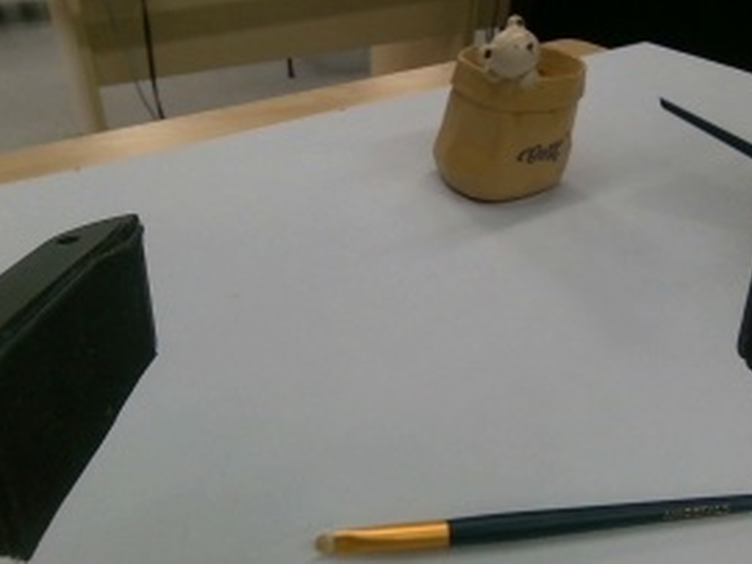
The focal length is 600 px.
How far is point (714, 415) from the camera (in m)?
0.235
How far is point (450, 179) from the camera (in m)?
0.370
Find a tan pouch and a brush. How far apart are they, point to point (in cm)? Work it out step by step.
Tan pouch: pixel (509, 126), depth ≈ 33.9 cm
Brush: pixel (545, 526), depth ≈ 18.9 cm
Offset in the image plane ≈ 15.3 cm
Depth offset = 33.9 − 18.9 = 15.0 cm
Distance = √(offset in the image plane² + depth offset²) = √(15.3² + 15.0²) = 21.4 cm
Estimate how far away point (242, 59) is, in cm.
165.8
